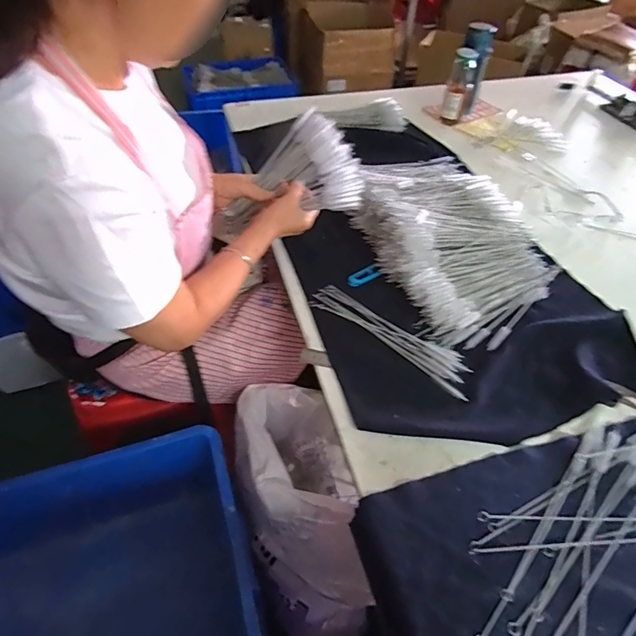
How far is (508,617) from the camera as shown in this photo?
16.66 inches

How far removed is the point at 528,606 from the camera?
0.43 m

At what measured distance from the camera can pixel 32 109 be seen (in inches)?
14.32

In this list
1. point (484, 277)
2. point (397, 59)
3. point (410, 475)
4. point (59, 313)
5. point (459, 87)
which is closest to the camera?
point (410, 475)

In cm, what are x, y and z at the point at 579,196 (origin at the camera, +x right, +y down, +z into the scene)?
(53.9, -25.0, 88.3)

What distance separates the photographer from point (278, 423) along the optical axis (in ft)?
2.85

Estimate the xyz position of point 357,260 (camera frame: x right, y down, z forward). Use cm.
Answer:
(7.1, -10.5, 78.0)

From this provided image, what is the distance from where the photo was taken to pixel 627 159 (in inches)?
40.67

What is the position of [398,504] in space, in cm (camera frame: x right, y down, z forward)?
(9.3, 21.6, 49.5)

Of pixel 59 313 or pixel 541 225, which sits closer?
pixel 59 313

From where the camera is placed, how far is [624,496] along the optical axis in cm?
49.5

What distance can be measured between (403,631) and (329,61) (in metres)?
2.30

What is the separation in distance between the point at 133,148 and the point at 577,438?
2.039ft

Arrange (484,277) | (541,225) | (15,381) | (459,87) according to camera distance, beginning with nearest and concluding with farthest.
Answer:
(484,277), (541,225), (459,87), (15,381)

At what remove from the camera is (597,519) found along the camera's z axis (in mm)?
478

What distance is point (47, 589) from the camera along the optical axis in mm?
765

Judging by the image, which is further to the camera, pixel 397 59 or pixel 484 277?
pixel 397 59

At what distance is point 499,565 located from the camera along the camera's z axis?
0.45 m

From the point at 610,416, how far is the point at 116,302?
62.3 cm

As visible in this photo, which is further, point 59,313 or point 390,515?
point 59,313

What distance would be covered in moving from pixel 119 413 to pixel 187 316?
365 millimetres

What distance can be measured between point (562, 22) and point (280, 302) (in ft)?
8.01

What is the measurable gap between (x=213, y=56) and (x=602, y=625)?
98.98 inches
